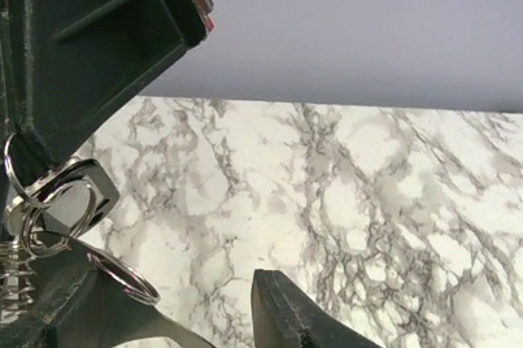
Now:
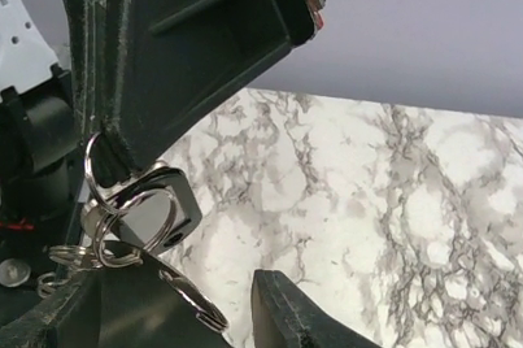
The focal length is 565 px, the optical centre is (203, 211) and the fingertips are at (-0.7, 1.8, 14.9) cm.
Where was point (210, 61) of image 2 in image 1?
[113, 64]
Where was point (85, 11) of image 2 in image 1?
out of view
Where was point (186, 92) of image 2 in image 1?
[93, 93]
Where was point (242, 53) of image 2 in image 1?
[141, 56]
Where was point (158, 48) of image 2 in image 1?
[63, 54]
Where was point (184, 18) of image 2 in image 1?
[84, 26]
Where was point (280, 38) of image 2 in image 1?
[175, 40]
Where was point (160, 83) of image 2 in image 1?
[68, 86]
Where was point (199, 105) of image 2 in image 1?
[107, 104]
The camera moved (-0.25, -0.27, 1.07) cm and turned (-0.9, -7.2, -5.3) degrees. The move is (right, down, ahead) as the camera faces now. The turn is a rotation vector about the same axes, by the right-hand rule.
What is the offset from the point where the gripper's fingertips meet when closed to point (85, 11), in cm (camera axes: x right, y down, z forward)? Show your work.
Same point in image 1: out of view, so can't triangulate
Depth: about 13.1 cm
Right of the camera = (x - centre x) * depth / focal length = (85 - 203) * 13.1 / 565 = -2.7 cm
Down from the camera = (y - centre y) * depth / focal length = (11 - 211) * 13.1 / 565 = -4.6 cm
Offset = (right, down, depth) - fingertips = (-2.7, -4.6, 13.1) - (-0.7, 1.8, 14.9) = (-2.0, -6.4, -1.8) cm
Between the fingers? no
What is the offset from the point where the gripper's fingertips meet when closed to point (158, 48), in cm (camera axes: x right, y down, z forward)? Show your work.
Same point in image 1: (63, 54)
Lens distortion: small
Without the rotation = (63, 54) rotated by (0.9, 7.2, 5.3) degrees = (151, 39)
Disparity in y = 39 - 48 = -9 px, too small to triangulate
Depth: about 13.3 cm
Right of the camera = (x - centre x) * depth / focal length = (158 - 203) * 13.3 / 565 = -1.1 cm
Down from the camera = (y - centre y) * depth / focal length = (48 - 211) * 13.3 / 565 = -3.8 cm
Offset = (right, down, depth) - fingertips = (-1.1, -3.8, 13.3) - (-0.7, 1.8, 14.9) = (-0.4, -5.6, -1.6) cm
Between the fingers? no
